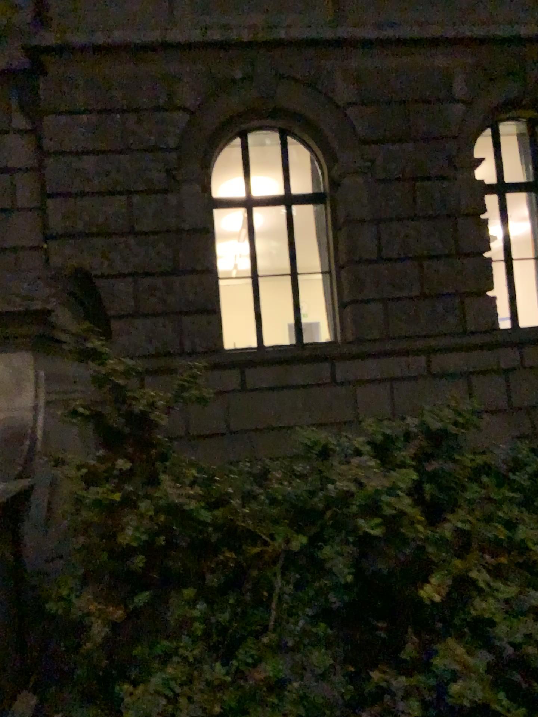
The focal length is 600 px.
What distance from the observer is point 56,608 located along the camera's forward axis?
204 cm

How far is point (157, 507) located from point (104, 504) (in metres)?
0.15

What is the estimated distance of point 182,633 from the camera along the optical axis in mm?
1864

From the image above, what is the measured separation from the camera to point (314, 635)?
1688 millimetres

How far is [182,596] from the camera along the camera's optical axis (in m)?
1.85

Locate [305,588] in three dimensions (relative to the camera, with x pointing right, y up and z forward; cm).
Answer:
(12, -75, 189)

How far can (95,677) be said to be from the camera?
242cm

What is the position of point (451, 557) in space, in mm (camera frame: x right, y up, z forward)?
(439, -495, 1436)

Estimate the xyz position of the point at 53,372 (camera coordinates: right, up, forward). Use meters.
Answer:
(-1.34, -0.14, 3.74)

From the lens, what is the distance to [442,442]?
1547 mm

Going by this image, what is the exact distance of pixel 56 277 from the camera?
348 cm

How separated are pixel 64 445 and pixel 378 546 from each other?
2992 mm

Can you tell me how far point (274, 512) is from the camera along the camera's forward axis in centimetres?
192

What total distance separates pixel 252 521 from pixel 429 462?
2.01 ft

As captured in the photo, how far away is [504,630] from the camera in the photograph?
4.02ft
